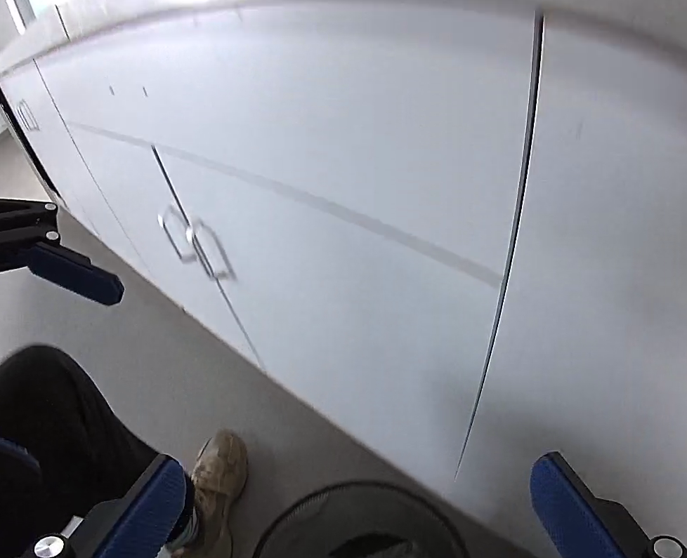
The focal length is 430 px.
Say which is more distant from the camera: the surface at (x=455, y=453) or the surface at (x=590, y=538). surface at (x=455, y=453)
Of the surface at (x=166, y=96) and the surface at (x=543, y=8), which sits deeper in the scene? surface at (x=166, y=96)
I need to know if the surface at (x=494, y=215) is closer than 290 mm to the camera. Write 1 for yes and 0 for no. 1
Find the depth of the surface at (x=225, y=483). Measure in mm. 710
